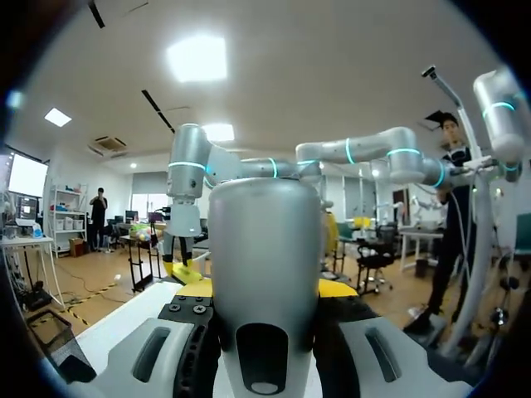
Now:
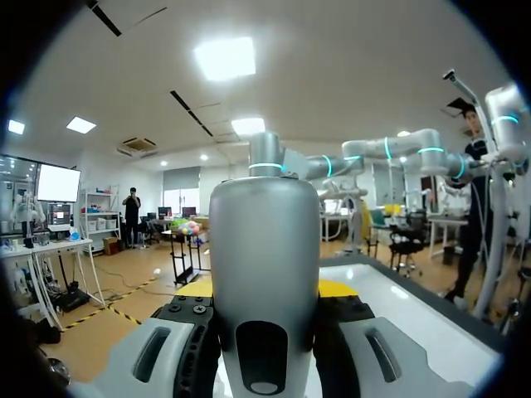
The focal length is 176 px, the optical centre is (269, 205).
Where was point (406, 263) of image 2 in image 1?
[375, 277]
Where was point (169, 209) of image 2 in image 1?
[136, 213]
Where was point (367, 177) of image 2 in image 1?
[336, 190]
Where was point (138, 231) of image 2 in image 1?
[103, 234]
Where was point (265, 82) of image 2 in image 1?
[236, 87]
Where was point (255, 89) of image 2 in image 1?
[225, 93]
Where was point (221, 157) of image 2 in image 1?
hidden
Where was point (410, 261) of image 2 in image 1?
[379, 275]
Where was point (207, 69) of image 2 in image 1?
[178, 69]
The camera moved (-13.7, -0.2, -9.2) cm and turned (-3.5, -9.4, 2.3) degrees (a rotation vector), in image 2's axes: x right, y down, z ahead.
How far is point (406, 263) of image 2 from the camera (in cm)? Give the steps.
In image 1: (375, 277)
Lens distortion: too large to triangulate
Estimated depth ≈ 194.5 cm
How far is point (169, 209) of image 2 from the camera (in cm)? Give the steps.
In image 1: (136, 213)
Lens distortion: too large to triangulate
Estimated depth ≈ 491.5 cm
